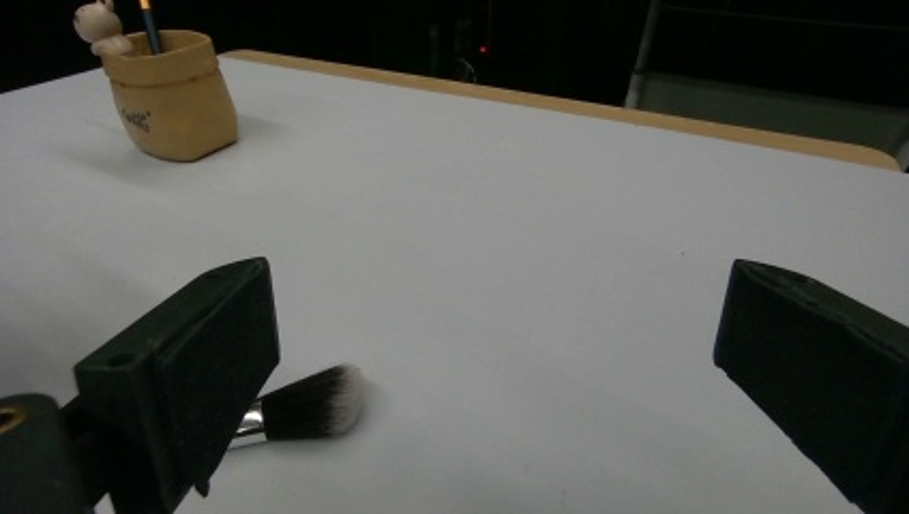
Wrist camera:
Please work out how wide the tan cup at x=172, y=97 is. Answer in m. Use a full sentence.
Measured across, the tan cup at x=172, y=97 comes to 0.077 meters.
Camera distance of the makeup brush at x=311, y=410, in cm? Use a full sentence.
The camera sees the makeup brush at x=311, y=410 at a depth of 16.1 centimeters.
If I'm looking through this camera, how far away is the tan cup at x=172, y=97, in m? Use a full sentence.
From the viewpoint of this photo, the tan cup at x=172, y=97 is 0.321 meters away.
